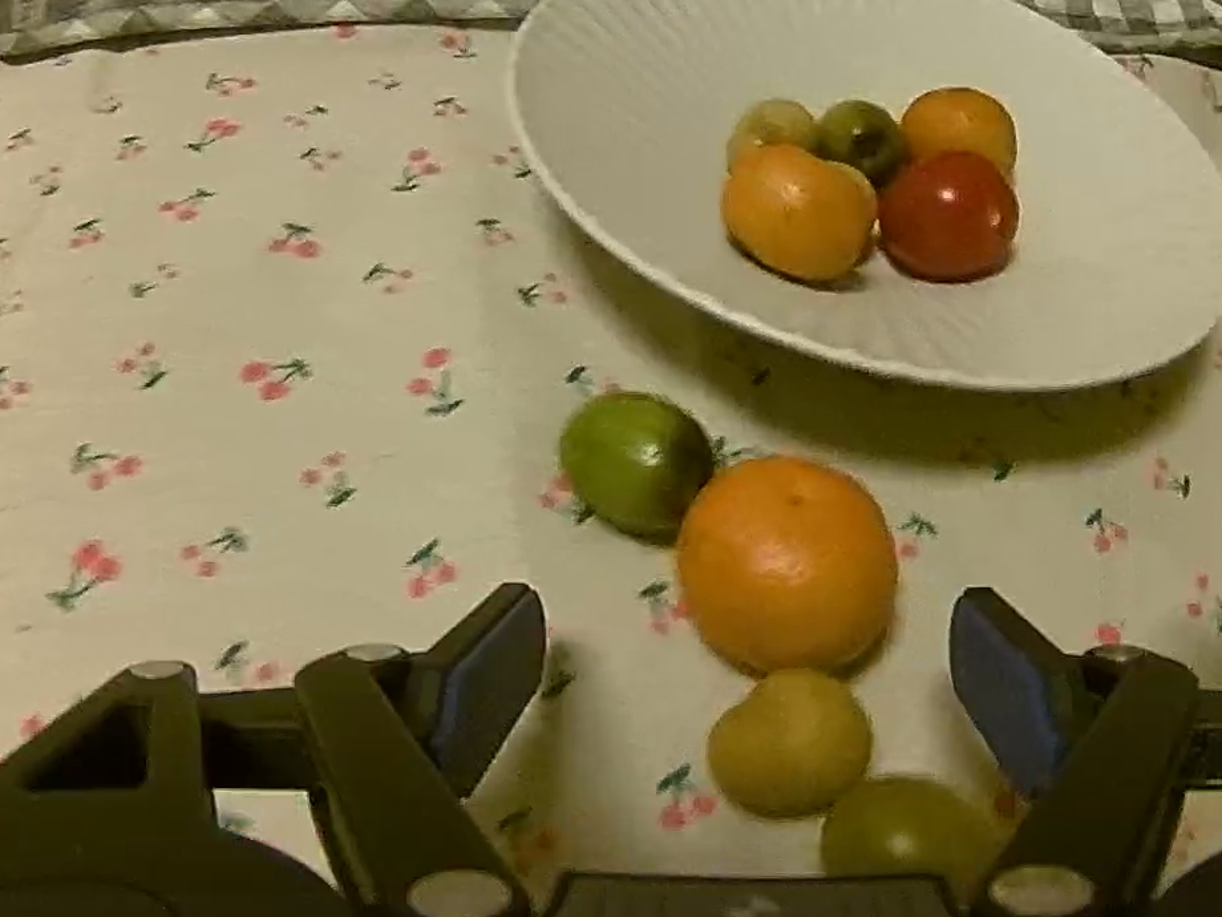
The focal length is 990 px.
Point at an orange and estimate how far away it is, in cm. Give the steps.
Location: (788, 549)
Opposite edges: (676, 564), (897, 564)
Span in the image = 897 − 676 = 221 px
Actual span ≈ 4.0 cm
Distance = focal length × actual span ÷ span in the image = 990 × 4.0 ÷ 221 = 17.9 cm
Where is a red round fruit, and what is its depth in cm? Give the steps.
Location: (950, 213)
Opposite edges: (948, 152), (948, 281)
Span in the image = 281 − 152 = 129 px
Actual span ≈ 3.4 cm
Distance = focal length × actual span ÷ span in the image = 990 × 3.4 ÷ 129 = 26.1 cm
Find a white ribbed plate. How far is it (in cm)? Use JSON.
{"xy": [640, 64], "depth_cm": 27.9}
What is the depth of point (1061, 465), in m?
0.234
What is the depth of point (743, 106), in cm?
29.8
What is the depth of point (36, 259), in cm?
22.1
